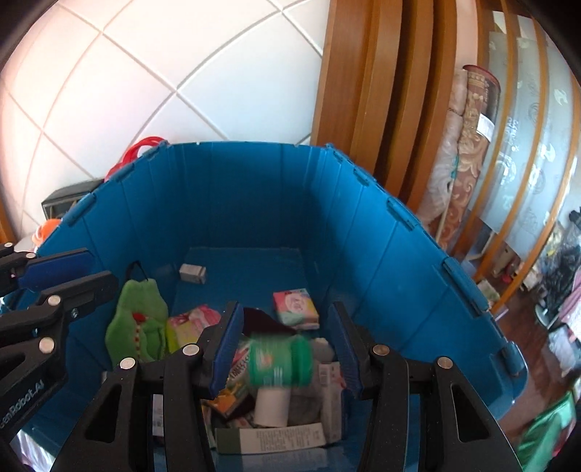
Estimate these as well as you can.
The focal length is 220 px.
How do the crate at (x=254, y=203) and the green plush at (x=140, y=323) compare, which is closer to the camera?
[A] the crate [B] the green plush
B
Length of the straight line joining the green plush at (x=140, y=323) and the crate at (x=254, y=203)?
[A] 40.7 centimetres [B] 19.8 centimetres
A
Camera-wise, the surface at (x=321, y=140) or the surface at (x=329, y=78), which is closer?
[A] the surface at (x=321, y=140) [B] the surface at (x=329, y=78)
B
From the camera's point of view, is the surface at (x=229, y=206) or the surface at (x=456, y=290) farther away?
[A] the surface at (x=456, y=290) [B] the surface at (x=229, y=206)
B
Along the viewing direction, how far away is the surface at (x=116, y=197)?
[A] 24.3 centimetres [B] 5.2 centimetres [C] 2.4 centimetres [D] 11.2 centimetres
A
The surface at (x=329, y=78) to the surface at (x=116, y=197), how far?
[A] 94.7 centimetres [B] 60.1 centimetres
B
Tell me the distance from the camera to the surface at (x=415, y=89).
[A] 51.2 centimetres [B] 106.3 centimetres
A
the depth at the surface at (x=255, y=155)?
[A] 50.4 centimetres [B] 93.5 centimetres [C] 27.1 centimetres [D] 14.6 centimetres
A
